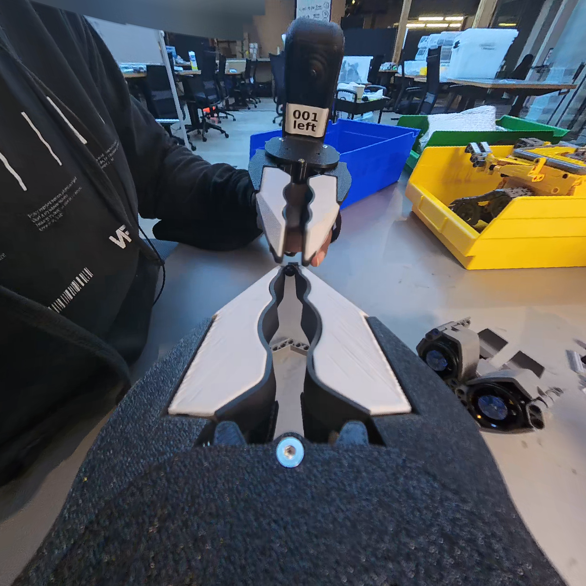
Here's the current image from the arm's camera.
<question>How far away does the surface at column 468, row 88 sit from the point where this was shot?</question>
<answer>267.2 cm.</answer>
<question>What is the depth value of the surface at column 144, row 140?</question>
<answer>32.3 cm.</answer>
<question>Is the surface at column 562, row 156 farther from the camera than the surface at column 356, row 66, or is it the other way around?</question>
<answer>The surface at column 356, row 66.</answer>
<question>What's the camera's distance to the surface at column 231, row 560?</question>
<answer>3.8 cm.</answer>
<question>Less than 12 cm between the lens and the surface at column 72, row 91? Yes or no?</question>
<answer>No.</answer>
<question>Distance of the surface at column 359, row 272 from the lens?</question>
<answer>32.5 cm.</answer>
